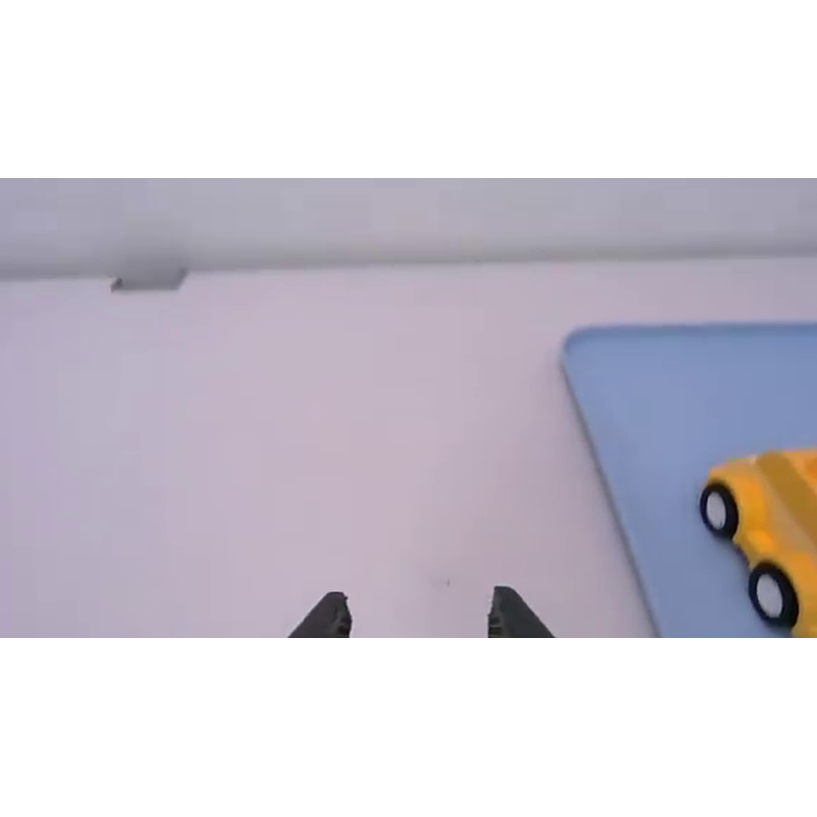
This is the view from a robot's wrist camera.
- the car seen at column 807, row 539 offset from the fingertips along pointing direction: 12.0 cm
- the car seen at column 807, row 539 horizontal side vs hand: right
